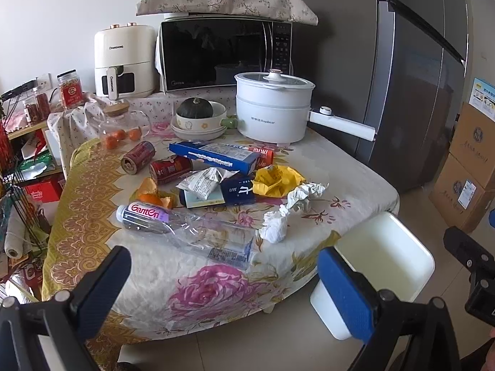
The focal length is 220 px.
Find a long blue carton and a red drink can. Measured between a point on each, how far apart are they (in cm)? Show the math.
Long blue carton: at (217, 155), depth ≈ 41.4 cm
Red drink can: at (165, 169), depth ≈ 44.5 cm
Offset across the image ≈ 11.1 cm
Depth offset = 44.5 - 41.4 = 3.1 cm
Total distance = √(offset across the image² + depth offset²) = √(11.1² + 3.1²) = 11.5 cm
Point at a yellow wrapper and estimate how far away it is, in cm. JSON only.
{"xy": [273, 181], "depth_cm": 39.5}
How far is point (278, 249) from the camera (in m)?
0.327
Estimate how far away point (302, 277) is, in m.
0.415
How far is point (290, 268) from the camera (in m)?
0.333
